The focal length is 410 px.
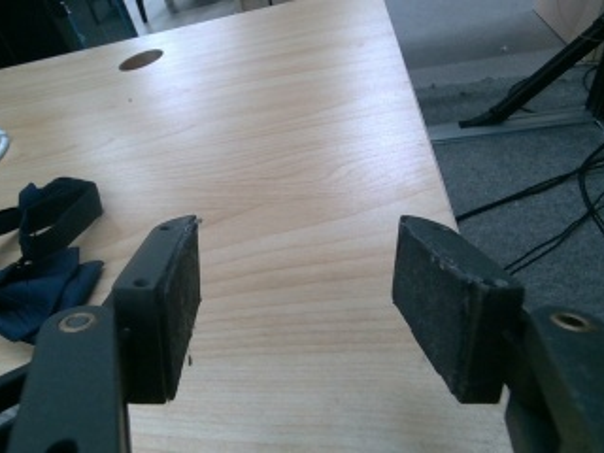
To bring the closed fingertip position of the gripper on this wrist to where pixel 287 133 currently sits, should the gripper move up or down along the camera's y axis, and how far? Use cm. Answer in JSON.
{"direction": "up", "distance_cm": 6.6}

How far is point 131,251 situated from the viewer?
201mm

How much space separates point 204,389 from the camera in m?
0.14

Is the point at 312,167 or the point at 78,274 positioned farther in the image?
the point at 312,167

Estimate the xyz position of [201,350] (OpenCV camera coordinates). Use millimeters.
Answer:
(-39, 48, 155)

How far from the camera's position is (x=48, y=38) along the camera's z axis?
1333 mm

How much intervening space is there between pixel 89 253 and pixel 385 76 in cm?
21.9

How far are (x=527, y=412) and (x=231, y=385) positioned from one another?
99 mm

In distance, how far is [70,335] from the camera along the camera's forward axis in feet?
0.20

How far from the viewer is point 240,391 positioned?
0.462ft

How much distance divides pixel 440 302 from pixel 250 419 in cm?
8.3

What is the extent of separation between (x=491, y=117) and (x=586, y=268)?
0.59 m

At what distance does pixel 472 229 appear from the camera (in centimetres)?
106.0

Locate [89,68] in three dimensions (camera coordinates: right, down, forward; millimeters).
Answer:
(-233, -173, 428)

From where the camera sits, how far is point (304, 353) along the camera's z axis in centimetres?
14.8

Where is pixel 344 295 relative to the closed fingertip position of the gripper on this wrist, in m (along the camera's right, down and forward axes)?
(0.018, 0.018, 0.050)

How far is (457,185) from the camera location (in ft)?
3.86

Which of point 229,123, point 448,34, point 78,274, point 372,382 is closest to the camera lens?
point 372,382

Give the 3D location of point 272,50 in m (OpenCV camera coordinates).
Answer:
(-0.026, -0.155, 0.359)

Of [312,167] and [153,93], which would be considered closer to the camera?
[312,167]

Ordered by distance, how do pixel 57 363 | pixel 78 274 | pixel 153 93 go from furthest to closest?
pixel 153 93 → pixel 78 274 → pixel 57 363

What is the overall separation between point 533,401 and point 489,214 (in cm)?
110.5

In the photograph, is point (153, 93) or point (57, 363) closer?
point (57, 363)

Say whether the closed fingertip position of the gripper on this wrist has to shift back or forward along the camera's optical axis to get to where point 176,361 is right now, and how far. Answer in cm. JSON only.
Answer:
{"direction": "back", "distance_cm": 3.5}

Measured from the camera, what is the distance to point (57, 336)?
0.203 feet

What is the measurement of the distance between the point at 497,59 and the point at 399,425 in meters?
1.79

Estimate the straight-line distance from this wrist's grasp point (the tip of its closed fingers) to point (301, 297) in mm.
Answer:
56
